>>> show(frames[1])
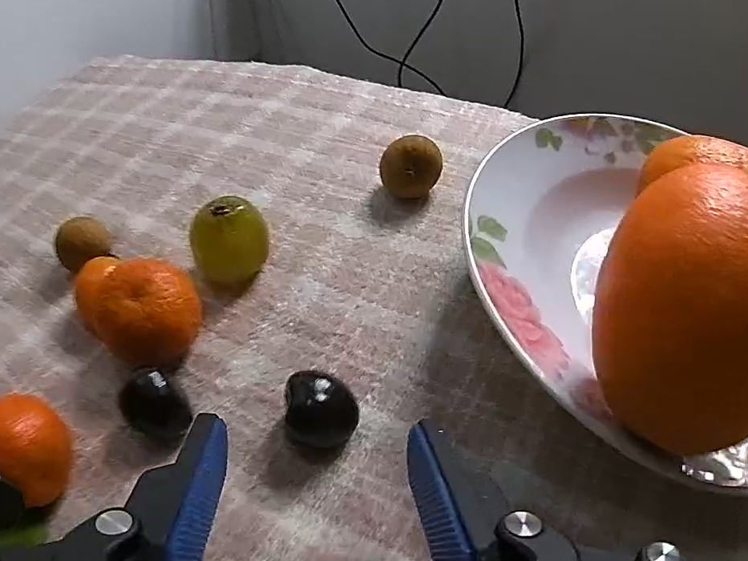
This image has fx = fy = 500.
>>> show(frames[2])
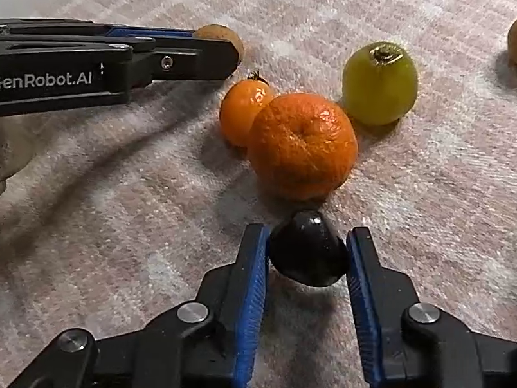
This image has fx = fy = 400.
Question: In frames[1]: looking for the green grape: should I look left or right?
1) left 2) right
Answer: 1

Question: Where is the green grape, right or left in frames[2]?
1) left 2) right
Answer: 2

